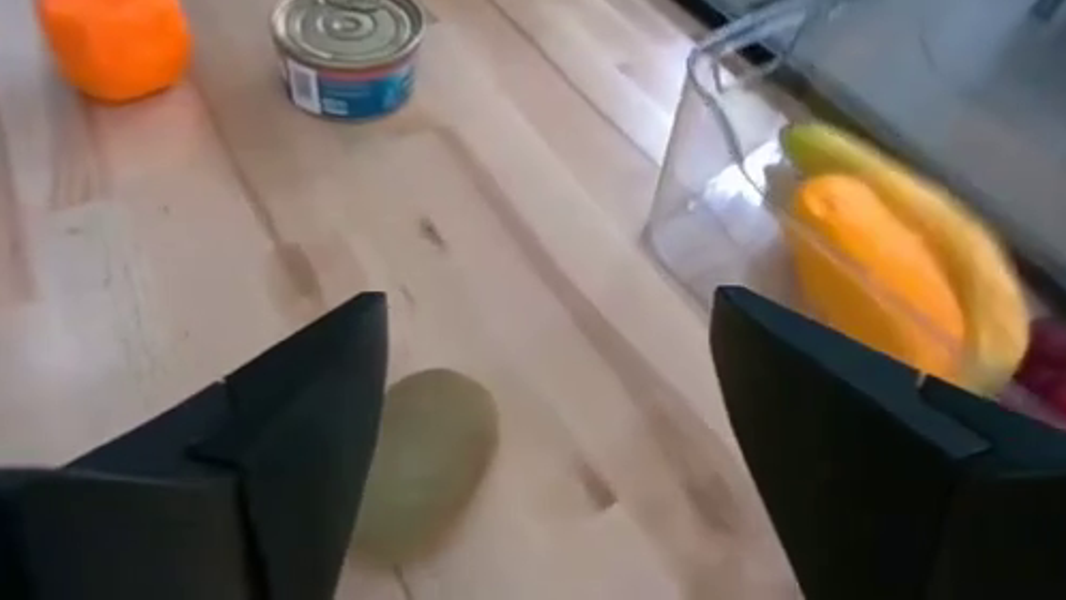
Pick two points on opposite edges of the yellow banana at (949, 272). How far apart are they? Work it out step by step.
Physical size ≈ 15.0 cm
Edge pixels: (838, 130), (1019, 361)
Size in pixels = √((1019 - 838)² + (361 - 130)²) = 293 px
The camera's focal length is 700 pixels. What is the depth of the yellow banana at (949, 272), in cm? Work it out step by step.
Distance = focal length × physical size / size in pixels = 700 × 15.0 / 293 = 35.8 cm
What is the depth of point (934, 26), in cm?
229.7
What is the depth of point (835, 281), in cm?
31.1
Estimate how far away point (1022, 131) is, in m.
1.950
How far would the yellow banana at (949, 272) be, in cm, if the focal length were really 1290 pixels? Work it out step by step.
Distance = focal length × physical size / size in pixels = 1290 × 15.0 / 293 = 66.0 cm
